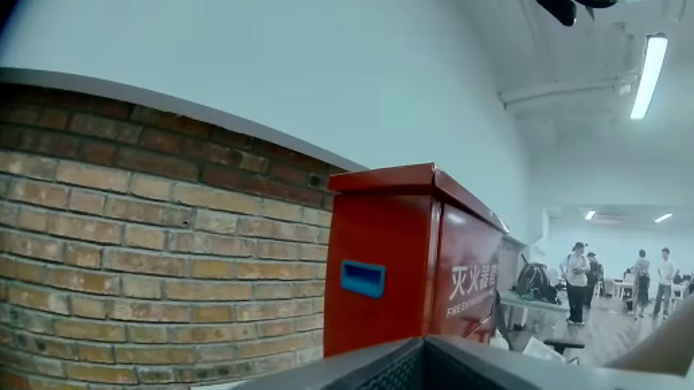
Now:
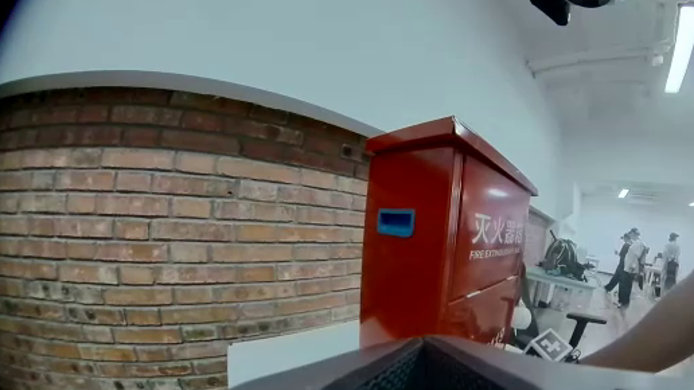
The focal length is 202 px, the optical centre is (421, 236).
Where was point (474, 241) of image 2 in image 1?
[451, 296]
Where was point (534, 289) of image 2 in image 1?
[508, 314]
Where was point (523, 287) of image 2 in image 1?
[498, 314]
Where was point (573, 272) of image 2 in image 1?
[546, 295]
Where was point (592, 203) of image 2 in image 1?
[560, 225]
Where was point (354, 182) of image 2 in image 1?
[321, 213]
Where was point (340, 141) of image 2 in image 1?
[308, 170]
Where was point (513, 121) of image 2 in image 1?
[484, 151]
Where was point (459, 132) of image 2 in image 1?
[437, 181]
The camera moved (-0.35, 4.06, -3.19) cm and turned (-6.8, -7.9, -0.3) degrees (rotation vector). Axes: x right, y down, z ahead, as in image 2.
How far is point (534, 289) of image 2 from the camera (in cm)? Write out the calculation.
In image 1: (508, 314)
Lens distortion: too large to triangulate
Estimated depth ≈ 304.3 cm
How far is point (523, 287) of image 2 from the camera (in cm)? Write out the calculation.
In image 1: (498, 314)
Lens distortion: too large to triangulate
Estimated depth ≈ 118.9 cm
